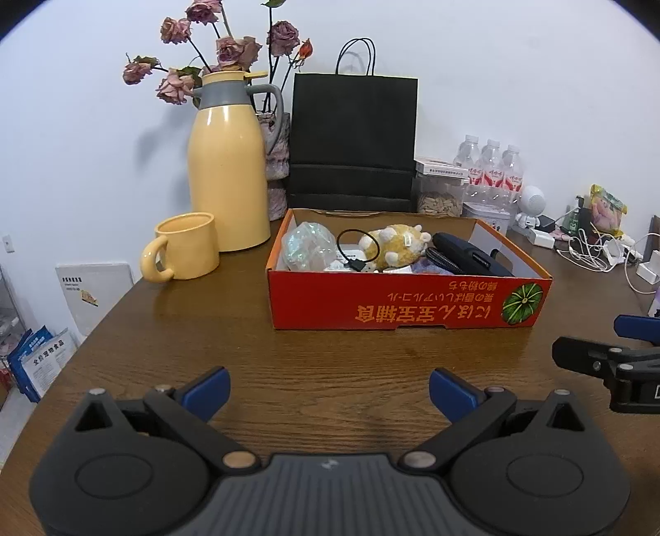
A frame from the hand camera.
What distance separates the spot at pixel (420,186) from the camera? Reply in plain English.
It's roughly 0.589 m from the lens.
Depth estimate for the spot at pixel (370,307), please. Reply in plain English.
Looks like 0.305 m.
What's the range from the camera to the spot at pixel (531,407)? Reply in plain English.
About 0.080 m.
